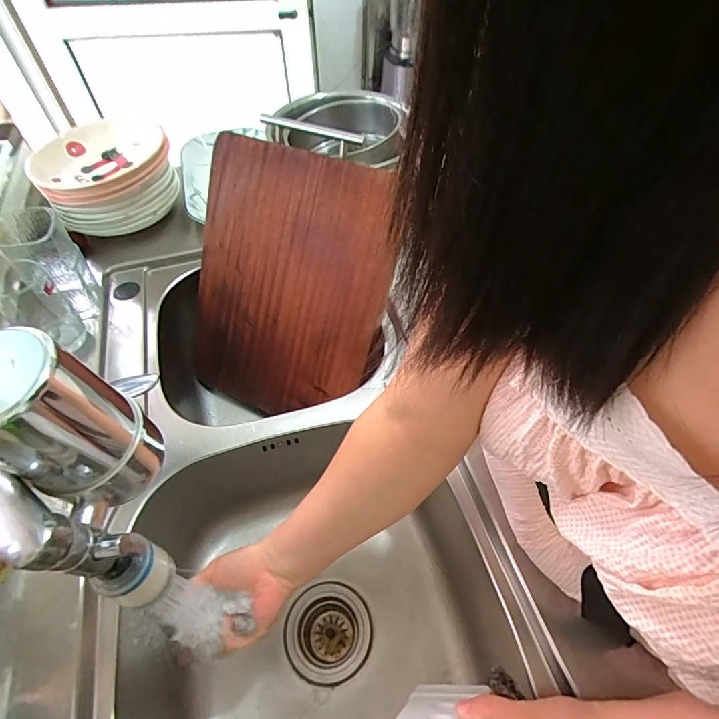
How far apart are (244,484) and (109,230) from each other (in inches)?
17.53

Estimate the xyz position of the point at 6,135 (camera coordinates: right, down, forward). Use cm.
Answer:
(-56.2, -35.7, 68.9)

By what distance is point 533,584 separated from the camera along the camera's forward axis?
0.431 metres

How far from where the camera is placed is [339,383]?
643 mm

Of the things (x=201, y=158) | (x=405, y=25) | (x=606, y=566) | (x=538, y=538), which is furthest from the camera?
(x=405, y=25)

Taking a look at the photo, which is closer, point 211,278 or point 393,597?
point 393,597

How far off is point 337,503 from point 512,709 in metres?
0.199

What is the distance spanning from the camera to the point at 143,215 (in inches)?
26.65

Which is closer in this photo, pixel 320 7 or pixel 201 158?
pixel 201 158

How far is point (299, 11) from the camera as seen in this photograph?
48.64 inches

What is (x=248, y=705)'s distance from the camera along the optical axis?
0.517m

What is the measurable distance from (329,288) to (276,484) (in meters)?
0.293

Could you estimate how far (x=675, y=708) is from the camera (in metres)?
0.302

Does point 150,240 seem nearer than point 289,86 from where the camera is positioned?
Yes

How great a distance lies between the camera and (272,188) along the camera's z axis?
1.943ft

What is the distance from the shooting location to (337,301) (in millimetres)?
604

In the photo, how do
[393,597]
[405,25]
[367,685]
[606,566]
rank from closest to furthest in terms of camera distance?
1. [606,566]
2. [367,685]
3. [393,597]
4. [405,25]

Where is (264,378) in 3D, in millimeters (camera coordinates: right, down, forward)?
(-154, 31, 702)

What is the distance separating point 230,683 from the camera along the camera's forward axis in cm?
52.8

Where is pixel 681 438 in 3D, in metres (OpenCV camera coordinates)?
(0.134, 0.033, 0.180)

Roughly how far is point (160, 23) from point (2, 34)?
18.58 inches

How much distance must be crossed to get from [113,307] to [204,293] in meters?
0.133

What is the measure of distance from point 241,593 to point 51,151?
746mm
